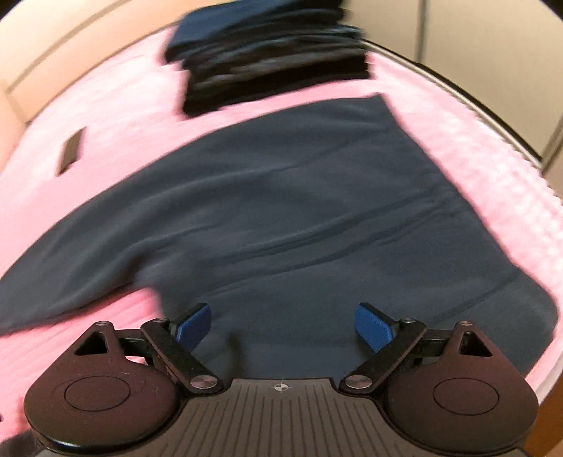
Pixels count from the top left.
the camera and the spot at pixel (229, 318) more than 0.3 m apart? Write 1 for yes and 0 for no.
0
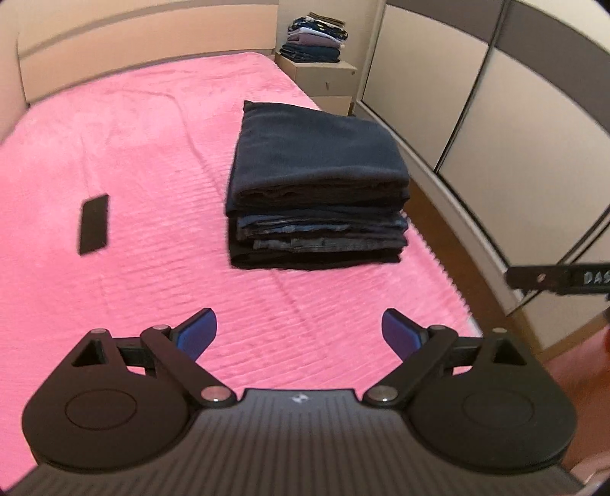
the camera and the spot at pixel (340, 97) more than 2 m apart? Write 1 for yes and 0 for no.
0
